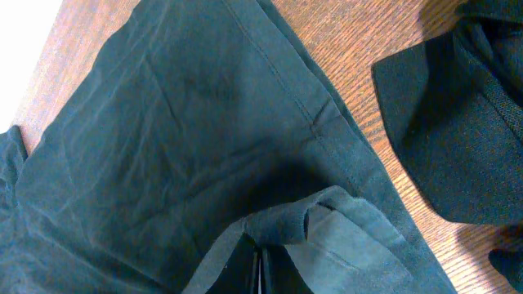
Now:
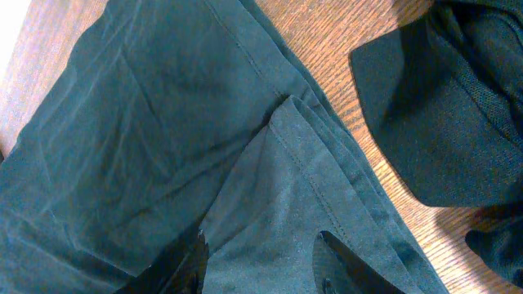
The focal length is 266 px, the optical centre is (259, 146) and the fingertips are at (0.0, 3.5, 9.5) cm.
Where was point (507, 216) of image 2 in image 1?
out of view
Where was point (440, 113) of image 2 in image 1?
[466, 129]
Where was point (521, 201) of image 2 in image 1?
out of view
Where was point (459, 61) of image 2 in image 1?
[488, 78]
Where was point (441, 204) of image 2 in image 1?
[463, 221]
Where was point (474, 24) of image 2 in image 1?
[504, 41]
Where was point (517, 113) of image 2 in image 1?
out of view
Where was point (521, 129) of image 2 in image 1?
out of view
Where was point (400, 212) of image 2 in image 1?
[420, 227]
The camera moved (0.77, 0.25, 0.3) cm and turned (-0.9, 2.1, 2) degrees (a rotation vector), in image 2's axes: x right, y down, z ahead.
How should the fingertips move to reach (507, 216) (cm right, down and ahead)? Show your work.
In image 1: out of view, so can't triangulate
Depth ~ 13.7 cm
Right of the camera ~ 13.0 cm
Down from the camera ~ 3.7 cm
From the fingertips = (right, down, depth) - fingertips = (13.0, 3.7, 13.7) - (0.0, 3.5, 9.5) = (13.0, 0.2, 4.2) cm
Between the fingers? no
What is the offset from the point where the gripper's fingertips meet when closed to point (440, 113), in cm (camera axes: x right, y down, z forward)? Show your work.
In image 1: (466, 129)
Lens distortion: small, but the shift is too small to rely on once the turn is undone
Depth ~ 13.5 cm
Right of the camera = (x - centre x) * depth / focal length = (440 - 259) * 13.5 / 266 = 9.2 cm
Down from the camera = (y - centre y) * depth / focal length = (113 - 146) * 13.5 / 266 = -1.7 cm
From the fingertips = (right, down, depth) - fingertips = (9.2, -1.7, 13.5) - (0.0, 3.5, 9.5) = (9.2, -5.2, 4.0) cm
Between the fingers? no
